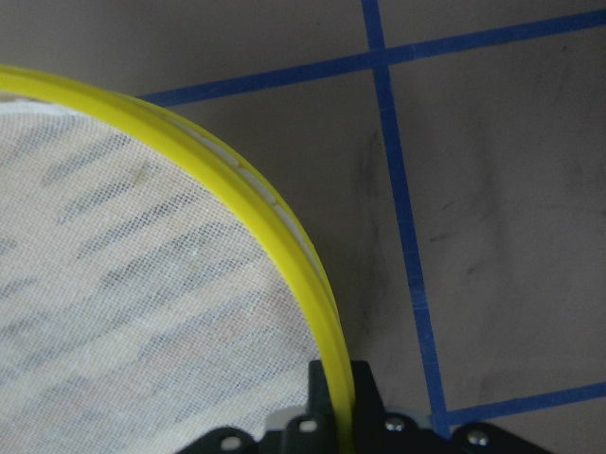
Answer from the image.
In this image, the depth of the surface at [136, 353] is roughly 16 cm.
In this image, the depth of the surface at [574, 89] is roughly 27 cm.
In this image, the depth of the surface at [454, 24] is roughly 27 cm.
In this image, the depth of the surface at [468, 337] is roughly 28 cm.
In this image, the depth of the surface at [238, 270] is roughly 15 cm.
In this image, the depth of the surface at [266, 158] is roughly 28 cm.
